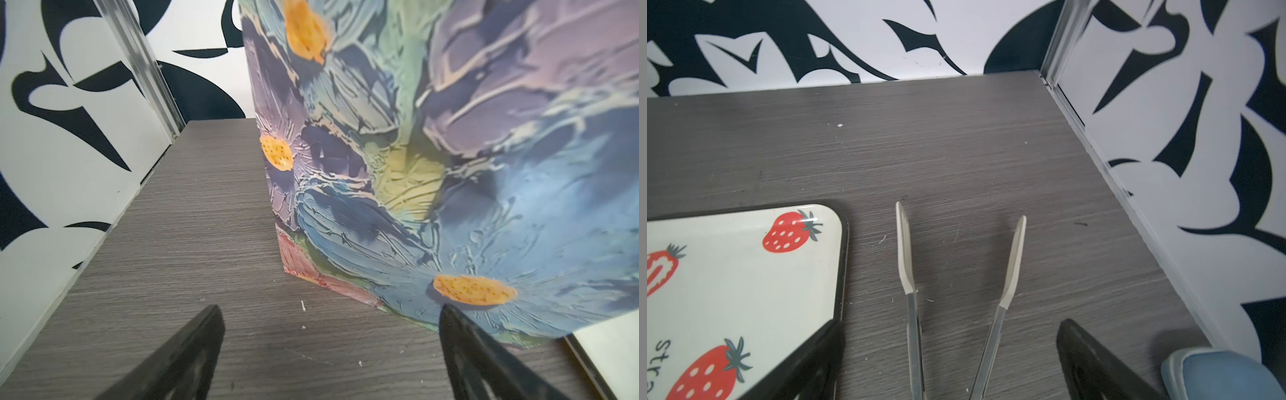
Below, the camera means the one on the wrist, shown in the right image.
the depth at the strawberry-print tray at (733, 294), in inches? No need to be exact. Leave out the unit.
9
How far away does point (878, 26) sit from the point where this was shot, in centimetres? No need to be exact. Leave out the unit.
40
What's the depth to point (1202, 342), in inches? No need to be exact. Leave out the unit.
9
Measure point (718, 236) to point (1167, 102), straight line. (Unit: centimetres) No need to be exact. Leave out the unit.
59
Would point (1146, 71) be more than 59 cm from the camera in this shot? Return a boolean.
false
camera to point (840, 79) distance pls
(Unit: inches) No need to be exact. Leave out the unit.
18
